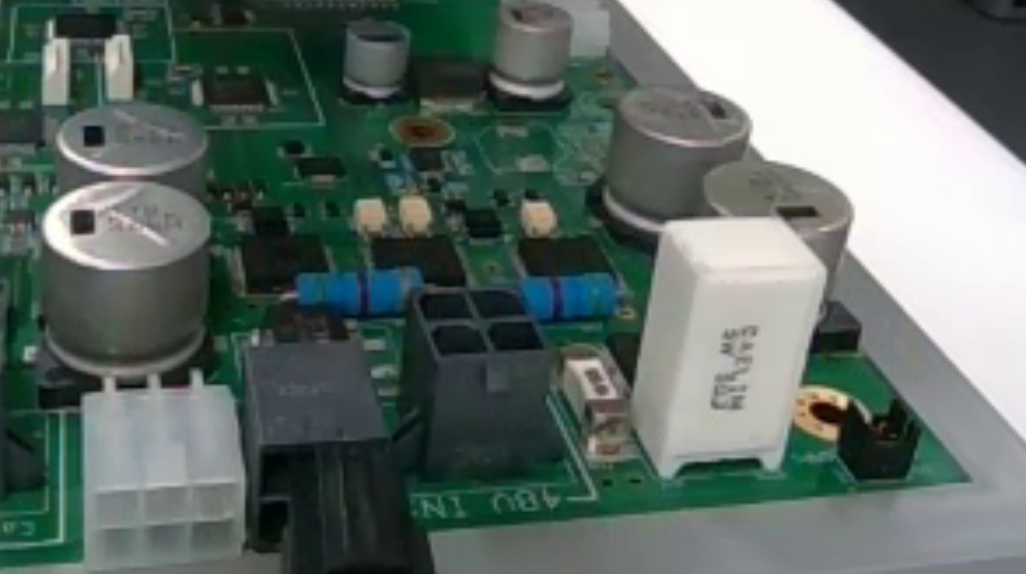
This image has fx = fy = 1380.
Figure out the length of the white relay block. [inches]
close to 1.0 inches
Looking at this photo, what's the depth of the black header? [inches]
Its depth is about 5.2 inches.
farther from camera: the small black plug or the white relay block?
The white relay block is the more distant one.
